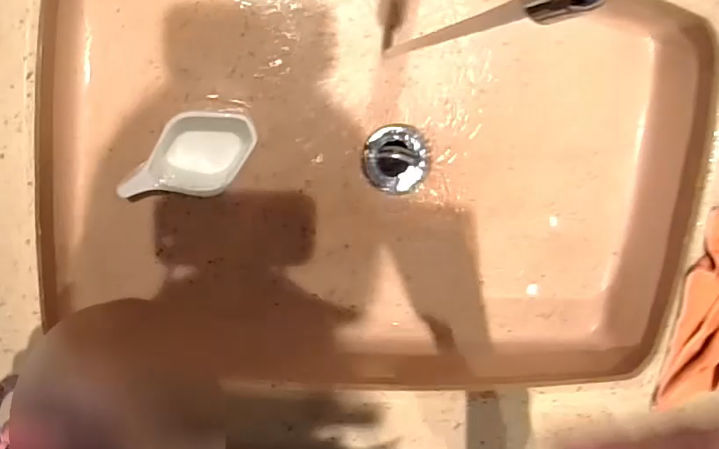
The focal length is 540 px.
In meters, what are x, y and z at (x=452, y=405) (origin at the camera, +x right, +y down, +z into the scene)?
(0.084, 0.154, 0.445)

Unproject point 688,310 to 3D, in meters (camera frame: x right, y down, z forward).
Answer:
(0.341, 0.087, 0.475)

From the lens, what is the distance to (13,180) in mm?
328

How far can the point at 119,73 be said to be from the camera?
1.374 ft

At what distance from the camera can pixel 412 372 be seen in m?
0.501

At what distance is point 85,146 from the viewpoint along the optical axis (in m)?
0.429

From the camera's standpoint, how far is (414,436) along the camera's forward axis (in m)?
0.450

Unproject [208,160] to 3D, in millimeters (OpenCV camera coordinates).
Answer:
(-127, -54, 443)

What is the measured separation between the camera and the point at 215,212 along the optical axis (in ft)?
1.548

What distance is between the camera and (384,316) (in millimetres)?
527

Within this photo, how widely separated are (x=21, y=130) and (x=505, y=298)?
478 mm

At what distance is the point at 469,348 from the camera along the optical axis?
21.48 inches

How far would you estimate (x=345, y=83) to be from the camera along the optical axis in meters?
0.458

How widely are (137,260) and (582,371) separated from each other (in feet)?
1.542

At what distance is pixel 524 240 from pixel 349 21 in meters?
0.277
